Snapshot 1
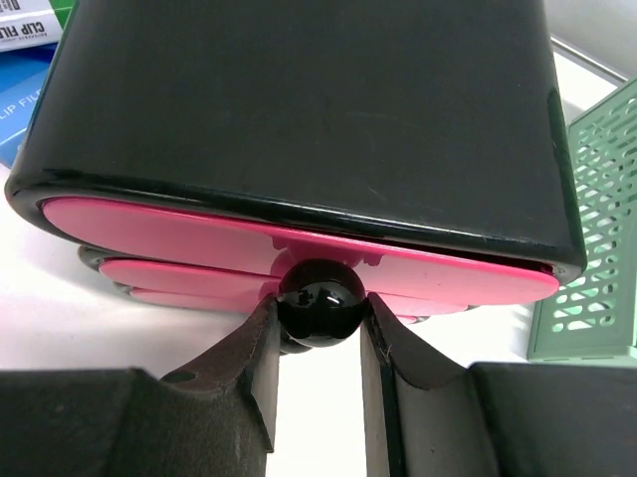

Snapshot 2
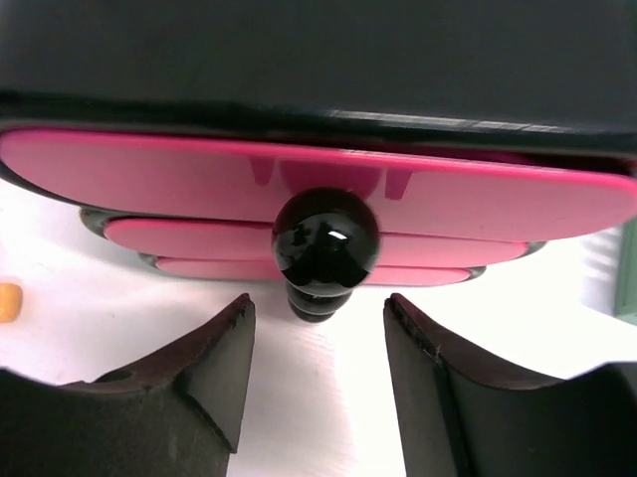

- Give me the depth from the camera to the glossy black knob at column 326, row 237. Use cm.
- It's about 9.7 centimeters away.
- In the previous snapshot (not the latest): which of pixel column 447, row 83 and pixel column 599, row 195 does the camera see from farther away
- I'd go with pixel column 599, row 195.
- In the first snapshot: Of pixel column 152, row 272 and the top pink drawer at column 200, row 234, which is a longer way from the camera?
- Looks like pixel column 152, row 272.
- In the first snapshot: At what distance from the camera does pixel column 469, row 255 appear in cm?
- 12.6 centimeters or so.
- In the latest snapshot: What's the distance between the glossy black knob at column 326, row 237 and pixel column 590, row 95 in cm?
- The distance is about 7.0 centimeters.
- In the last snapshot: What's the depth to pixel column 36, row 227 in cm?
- That's 25.6 centimeters.
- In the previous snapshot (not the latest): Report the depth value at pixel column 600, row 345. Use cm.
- That's 25.5 centimeters.
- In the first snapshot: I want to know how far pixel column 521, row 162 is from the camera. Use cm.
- About 13.2 centimeters from the camera.
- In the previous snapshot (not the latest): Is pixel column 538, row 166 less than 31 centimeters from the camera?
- yes
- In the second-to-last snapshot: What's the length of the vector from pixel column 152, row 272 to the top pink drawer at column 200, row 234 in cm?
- Around 6.4 centimeters.
